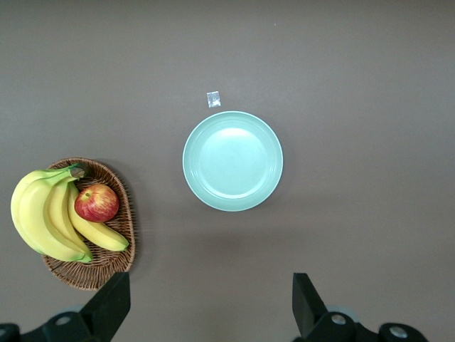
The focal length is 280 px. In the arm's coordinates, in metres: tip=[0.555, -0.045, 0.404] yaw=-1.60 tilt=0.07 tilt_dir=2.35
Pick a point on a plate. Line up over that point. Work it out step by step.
Plate: at (232, 153)
Going straight down, the gripper lands at: (234, 177)
Offset right in the picture ≈ -0.002 m
Offset up in the picture ≈ 0.048 m
Picture right, in the arm's axes = (cos(yaw), sin(yaw)) = (cos(-1.60), sin(-1.60)) = (-0.029, -1.000)
Picture up, in the arm's axes = (-sin(yaw), cos(yaw)) = (1.000, -0.029)
Move = offset right × picture right + offset up × picture up = -0.002 × (-0.029, -1.000) + 0.048 × (1.000, -0.029) = (0.048, 0.001) m
Target = tip + move = (0.555, -0.045) + (0.048, 0.001) = (0.603, -0.044) m
Distance to move = √(0.048² + 0.001²) = 0.048 m
Lined up to begin with (within 0.02 m)? 0.048 ≥ 0.02, so no
